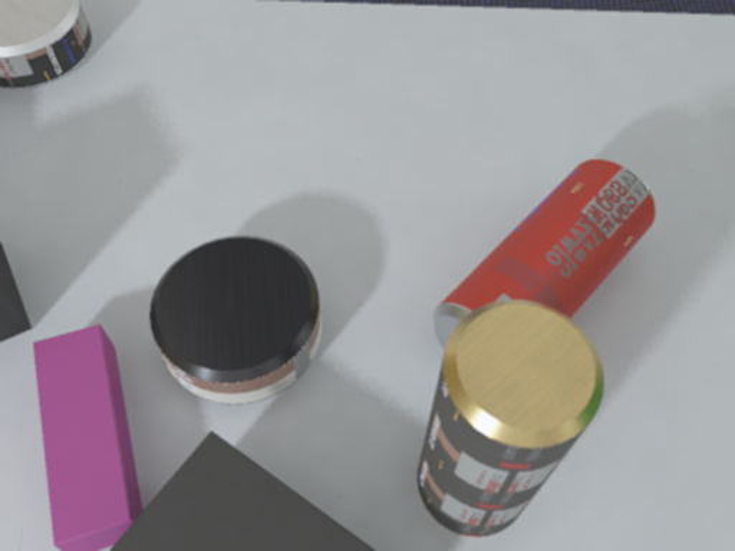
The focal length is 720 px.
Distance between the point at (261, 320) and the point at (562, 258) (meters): 0.15
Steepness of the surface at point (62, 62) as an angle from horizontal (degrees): 90
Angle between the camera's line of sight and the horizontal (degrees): 58
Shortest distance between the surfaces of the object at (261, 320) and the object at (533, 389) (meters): 0.07
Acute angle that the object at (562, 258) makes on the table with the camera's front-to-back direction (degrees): 41
